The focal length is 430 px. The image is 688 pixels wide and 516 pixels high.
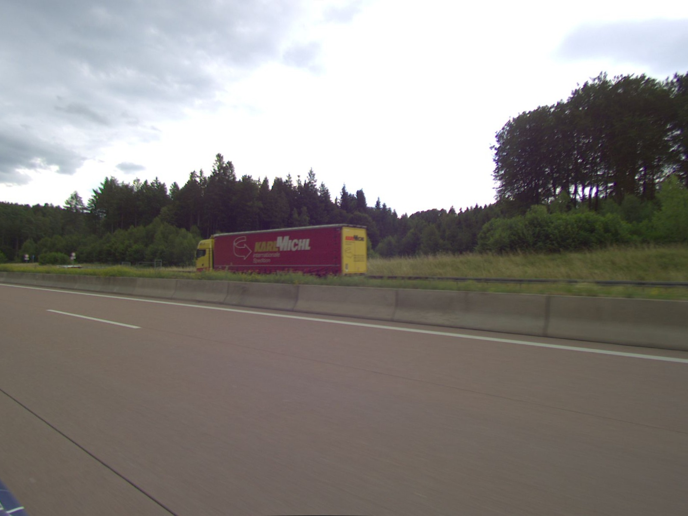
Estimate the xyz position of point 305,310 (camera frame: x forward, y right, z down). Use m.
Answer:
(12.60, -1.15, 1.51)

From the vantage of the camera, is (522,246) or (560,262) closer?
(560,262)

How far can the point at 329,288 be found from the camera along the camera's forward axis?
12.3 meters

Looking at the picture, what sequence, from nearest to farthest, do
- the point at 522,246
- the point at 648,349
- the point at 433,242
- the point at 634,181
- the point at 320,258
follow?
1. the point at 648,349
2. the point at 320,258
3. the point at 522,246
4. the point at 433,242
5. the point at 634,181

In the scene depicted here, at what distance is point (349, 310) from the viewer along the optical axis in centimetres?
1168

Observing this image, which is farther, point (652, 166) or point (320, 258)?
point (652, 166)

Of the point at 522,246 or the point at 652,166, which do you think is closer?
the point at 522,246

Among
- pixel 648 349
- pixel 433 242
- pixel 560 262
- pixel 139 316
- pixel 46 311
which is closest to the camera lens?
pixel 648 349

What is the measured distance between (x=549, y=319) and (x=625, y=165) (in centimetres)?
7962

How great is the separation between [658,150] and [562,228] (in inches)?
2022

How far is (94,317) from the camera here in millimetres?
11244

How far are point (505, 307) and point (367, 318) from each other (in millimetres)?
3362

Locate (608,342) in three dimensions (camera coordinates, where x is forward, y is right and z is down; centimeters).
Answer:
(785, 466, 145)

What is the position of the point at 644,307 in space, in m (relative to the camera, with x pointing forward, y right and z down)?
(7.89, 5.30, 0.85)

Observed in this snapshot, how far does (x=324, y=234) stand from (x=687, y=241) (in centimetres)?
2498

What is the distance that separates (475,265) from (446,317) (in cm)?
2564

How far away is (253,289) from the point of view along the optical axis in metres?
14.4

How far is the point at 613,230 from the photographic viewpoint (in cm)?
3250

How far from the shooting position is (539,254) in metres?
33.6

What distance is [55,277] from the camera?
1019 inches

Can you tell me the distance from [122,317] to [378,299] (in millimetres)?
6878

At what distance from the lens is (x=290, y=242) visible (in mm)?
29399

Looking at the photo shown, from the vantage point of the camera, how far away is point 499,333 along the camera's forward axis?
8.76 meters
